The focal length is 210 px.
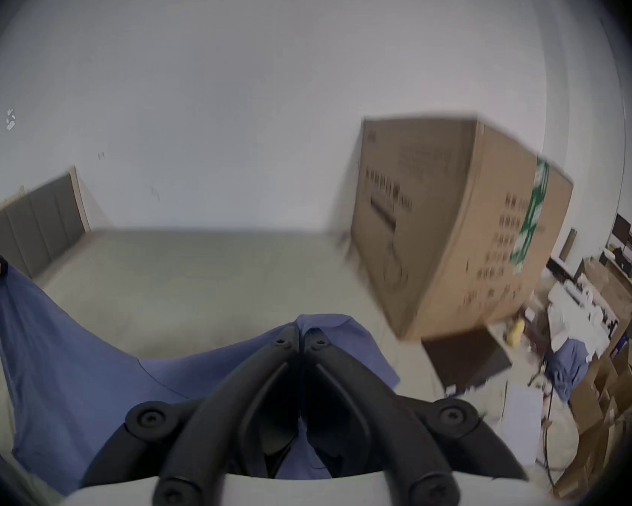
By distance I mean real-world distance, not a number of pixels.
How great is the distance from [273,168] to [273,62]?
436 millimetres

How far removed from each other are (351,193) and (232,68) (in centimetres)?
73.0

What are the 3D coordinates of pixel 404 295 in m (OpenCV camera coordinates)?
(0.215, 0.105, 0.494)

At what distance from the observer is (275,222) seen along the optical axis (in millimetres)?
942

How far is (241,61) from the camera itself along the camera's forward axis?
566mm

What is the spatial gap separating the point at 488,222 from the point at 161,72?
1.19 m

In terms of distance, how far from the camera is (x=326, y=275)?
2.294 feet

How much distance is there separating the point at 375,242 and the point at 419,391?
18.27 inches

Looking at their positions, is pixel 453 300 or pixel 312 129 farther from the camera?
pixel 312 129

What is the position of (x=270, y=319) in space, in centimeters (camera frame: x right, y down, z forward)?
(-11.2, 16.8, 51.6)

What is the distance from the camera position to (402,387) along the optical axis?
379 mm

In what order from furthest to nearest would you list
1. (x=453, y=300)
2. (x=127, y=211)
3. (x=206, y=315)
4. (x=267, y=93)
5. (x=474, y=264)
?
(x=127, y=211) → (x=267, y=93) → (x=206, y=315) → (x=453, y=300) → (x=474, y=264)

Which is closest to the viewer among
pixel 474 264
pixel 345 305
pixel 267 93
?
pixel 474 264

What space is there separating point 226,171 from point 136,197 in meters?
0.50

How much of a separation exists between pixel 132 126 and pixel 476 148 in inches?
46.82

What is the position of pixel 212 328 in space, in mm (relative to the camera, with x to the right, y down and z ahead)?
(-247, 186, 460)

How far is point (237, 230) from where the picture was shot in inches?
35.95

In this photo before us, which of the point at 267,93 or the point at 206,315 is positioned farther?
the point at 267,93

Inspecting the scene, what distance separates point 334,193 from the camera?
2.979 ft

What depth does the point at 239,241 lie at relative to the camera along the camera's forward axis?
83.3 cm

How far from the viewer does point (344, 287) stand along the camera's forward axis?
2.141 ft

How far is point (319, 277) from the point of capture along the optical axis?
0.69 meters

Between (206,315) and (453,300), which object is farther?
(206,315)
